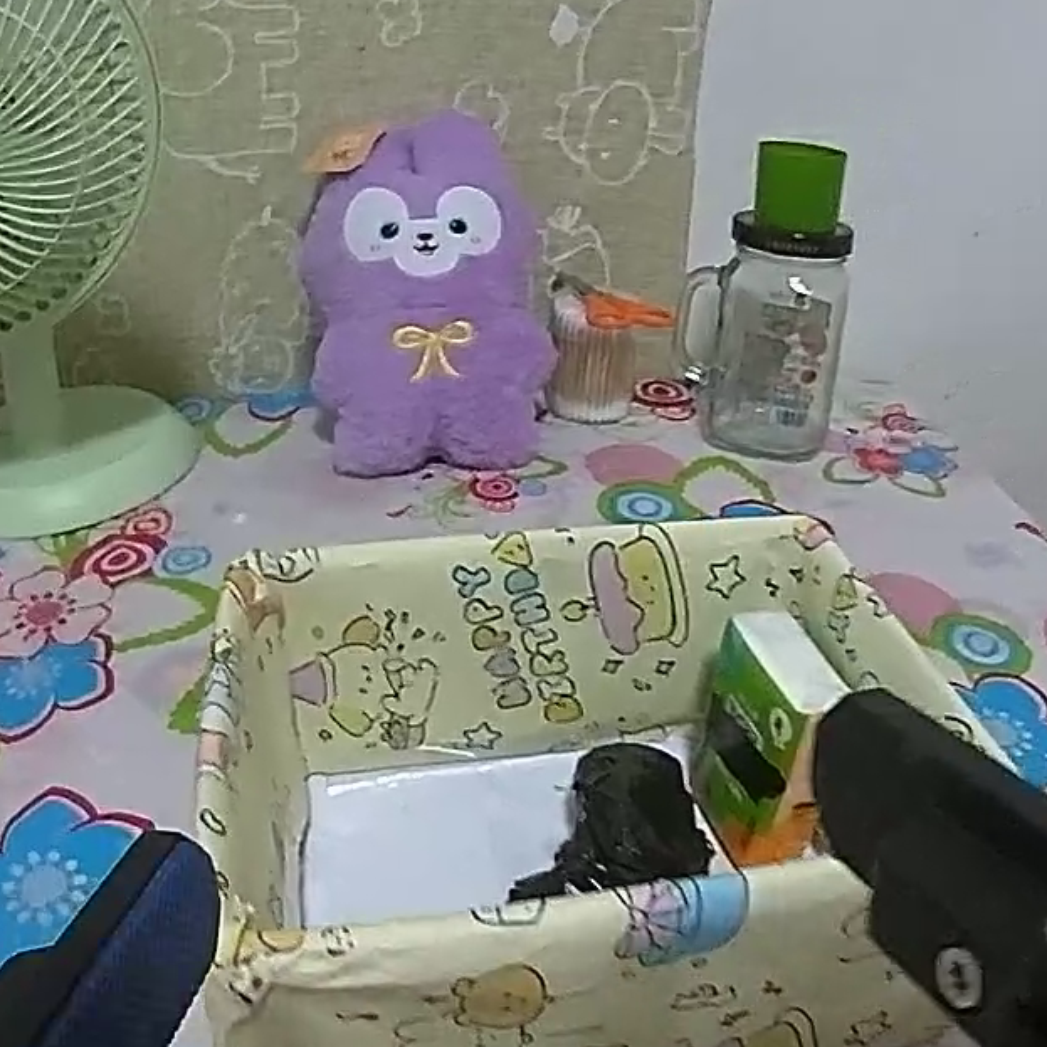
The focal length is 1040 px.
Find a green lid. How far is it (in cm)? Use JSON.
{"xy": [800, 192], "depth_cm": 55.4}
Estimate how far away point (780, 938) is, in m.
0.216
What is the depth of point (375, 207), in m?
0.564
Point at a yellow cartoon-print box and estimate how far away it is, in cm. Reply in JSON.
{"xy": [558, 992], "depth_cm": 20.3}
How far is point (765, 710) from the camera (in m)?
0.306
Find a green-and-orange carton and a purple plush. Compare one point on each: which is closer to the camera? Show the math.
Green-and-orange carton: at (758, 741), depth ≈ 31.0 cm
Purple plush: at (426, 318), depth ≈ 55.3 cm
Compare the depths: 31.0 < 55.3
Closer: green-and-orange carton
